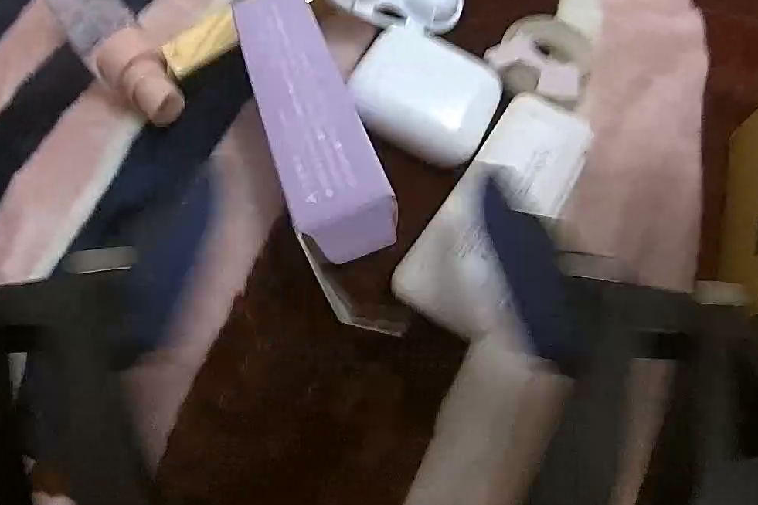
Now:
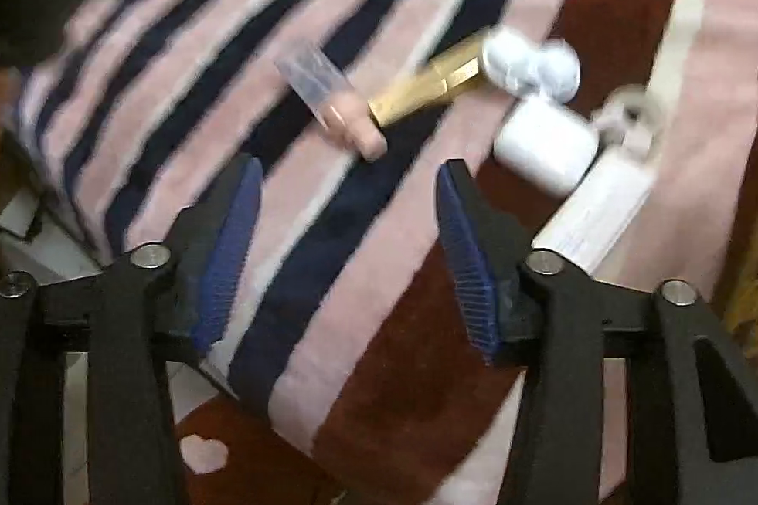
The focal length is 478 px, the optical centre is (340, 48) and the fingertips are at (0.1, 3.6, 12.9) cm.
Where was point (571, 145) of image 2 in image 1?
[462, 91]
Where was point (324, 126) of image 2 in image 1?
[101, 80]
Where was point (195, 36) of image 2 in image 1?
out of view
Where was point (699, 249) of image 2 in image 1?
[669, 219]
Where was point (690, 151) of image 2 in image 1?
[631, 95]
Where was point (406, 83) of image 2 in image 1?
[216, 19]
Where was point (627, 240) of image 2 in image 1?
[568, 217]
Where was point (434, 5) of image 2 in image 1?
out of view
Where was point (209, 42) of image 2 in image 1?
out of view
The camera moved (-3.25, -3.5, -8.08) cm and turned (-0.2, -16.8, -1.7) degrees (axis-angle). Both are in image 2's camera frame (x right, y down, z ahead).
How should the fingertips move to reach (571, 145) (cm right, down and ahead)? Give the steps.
In image 1: (462, 91)
Lens distortion: too large to triangulate
Depth ≈ 22.7 cm
Right of the camera ≈ 12.2 cm
Down from the camera ≈ 5.1 cm
Offset = (right, down, depth) - fingertips = (12.2, 5.1, 22.7) - (0.1, 3.6, 12.9) = (12.1, 1.5, 9.8) cm
Between the fingers? no
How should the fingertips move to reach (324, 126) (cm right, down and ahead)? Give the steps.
In image 1: (101, 80)
Lens distortion: too large to triangulate
Depth ≈ 27.7 cm
Right of the camera = (x - centre x) × depth / focal length = (324 - 340) × 27.7 / 478 = -0.9 cm
Down from the camera = (y - centre y) × depth / focal length = (126 - 48) × 27.7 / 478 = 4.5 cm
Offset = (right, down, depth) - fingertips = (-0.9, 4.5, 27.7) - (0.1, 3.6, 12.9) = (-1.0, 0.9, 14.8) cm
Between the fingers? no
